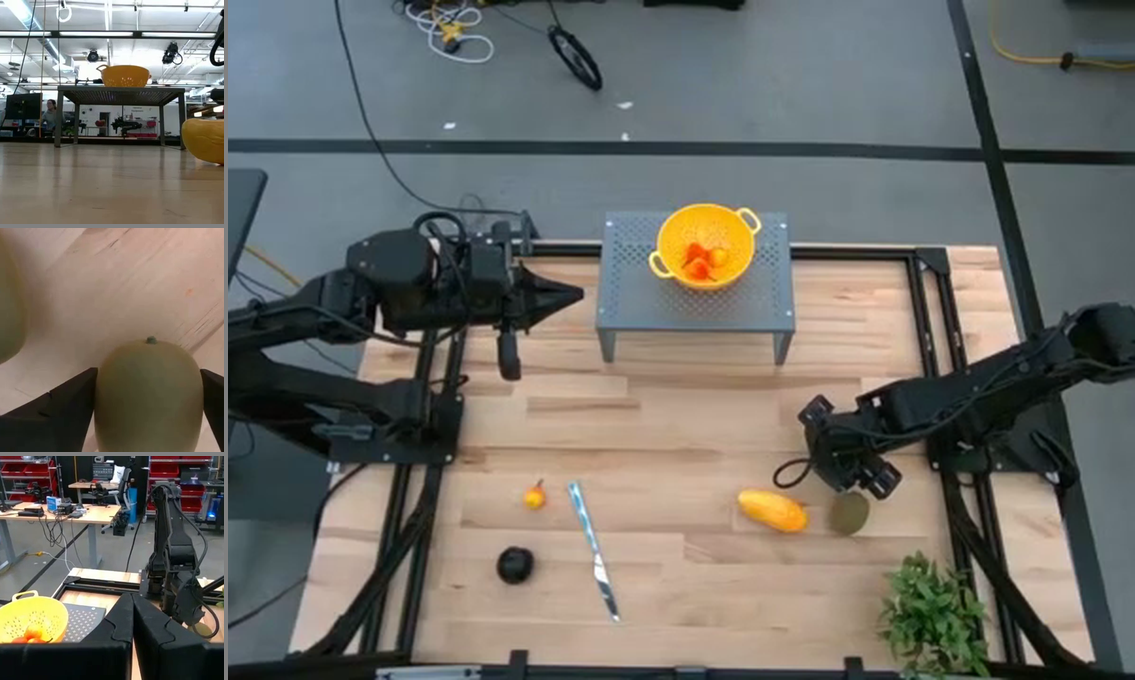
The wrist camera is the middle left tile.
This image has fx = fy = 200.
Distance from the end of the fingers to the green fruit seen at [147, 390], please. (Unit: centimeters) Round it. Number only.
3
